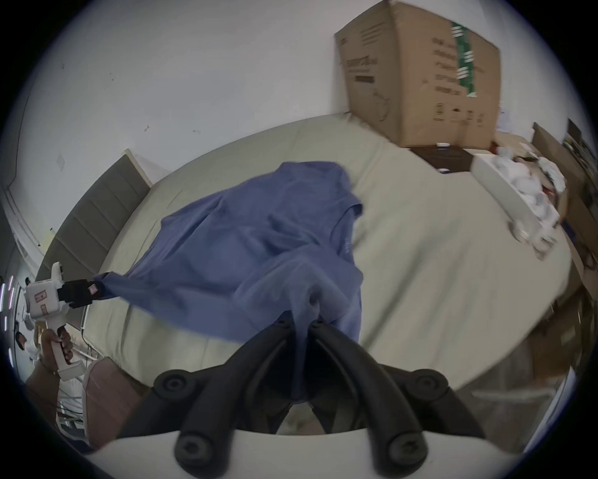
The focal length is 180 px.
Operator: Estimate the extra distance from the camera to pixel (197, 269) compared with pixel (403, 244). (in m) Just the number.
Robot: 0.047
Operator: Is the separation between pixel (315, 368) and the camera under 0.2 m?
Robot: Yes.
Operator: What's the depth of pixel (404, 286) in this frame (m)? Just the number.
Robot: 0.218
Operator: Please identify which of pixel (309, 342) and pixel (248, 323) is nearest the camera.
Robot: pixel (309, 342)
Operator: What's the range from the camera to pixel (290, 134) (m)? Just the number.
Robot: 0.710
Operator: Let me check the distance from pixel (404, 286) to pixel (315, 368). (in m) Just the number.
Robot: 0.202
